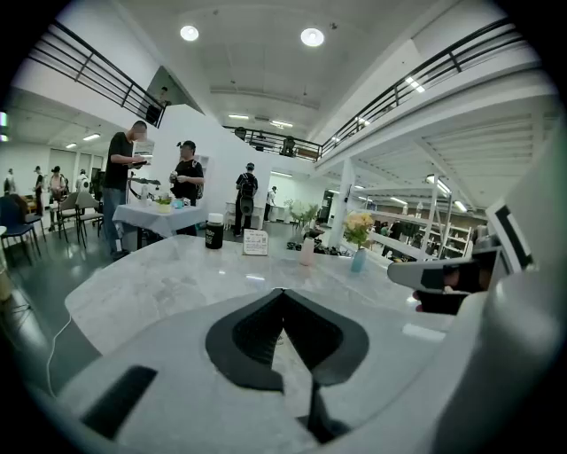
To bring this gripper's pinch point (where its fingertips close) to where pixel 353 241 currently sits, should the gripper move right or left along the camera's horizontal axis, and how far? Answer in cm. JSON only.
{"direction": "right", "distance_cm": 33.5}

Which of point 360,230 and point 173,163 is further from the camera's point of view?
point 173,163

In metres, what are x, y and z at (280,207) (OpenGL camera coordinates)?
(-0.128, 0.728, -5.859)

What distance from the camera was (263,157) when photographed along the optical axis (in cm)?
363.9

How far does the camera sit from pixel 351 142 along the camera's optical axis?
272.0cm

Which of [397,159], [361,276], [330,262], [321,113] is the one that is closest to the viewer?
[361,276]

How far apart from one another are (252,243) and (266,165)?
3570mm

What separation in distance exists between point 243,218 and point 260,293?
306.0 centimetres

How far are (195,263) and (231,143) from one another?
389.9cm

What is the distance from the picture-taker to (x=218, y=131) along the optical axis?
314.3 cm

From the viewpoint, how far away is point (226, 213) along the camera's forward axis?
328.5 cm

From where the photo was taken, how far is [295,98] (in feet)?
14.94

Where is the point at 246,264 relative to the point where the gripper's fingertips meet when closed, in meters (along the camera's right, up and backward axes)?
(-0.153, -0.110, -0.400)

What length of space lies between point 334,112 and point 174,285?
20.705 ft

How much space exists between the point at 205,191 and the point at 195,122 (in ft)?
7.13

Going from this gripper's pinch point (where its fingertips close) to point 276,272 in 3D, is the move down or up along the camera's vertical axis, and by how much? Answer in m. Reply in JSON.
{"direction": "down", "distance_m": 0.135}

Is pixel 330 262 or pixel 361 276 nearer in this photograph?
pixel 361 276

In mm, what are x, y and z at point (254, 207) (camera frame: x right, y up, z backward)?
(-760, 416, -3507)

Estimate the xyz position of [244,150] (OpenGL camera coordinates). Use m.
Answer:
(-1.101, 2.061, -3.421)

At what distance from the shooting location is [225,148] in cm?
325.4

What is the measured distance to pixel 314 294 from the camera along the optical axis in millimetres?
392

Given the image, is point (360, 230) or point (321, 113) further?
point (321, 113)

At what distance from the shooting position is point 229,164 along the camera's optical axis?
10.913 ft

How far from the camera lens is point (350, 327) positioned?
0.174ft

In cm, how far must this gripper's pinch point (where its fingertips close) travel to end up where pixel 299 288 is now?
34.9

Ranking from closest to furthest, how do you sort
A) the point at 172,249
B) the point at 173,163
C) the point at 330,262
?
the point at 172,249
the point at 330,262
the point at 173,163

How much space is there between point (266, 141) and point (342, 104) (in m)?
3.21
